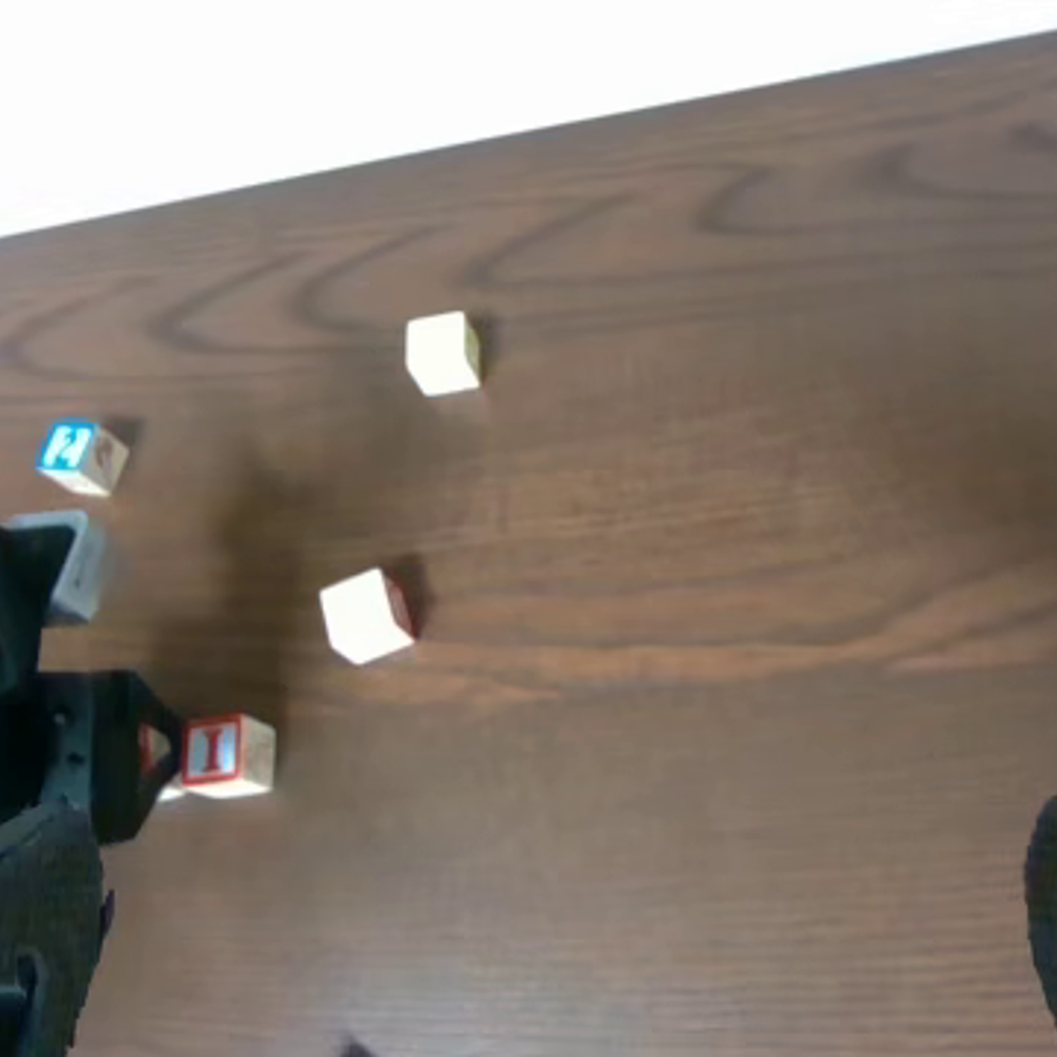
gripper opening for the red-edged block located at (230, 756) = 3.9cm.
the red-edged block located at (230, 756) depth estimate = 41.6cm.
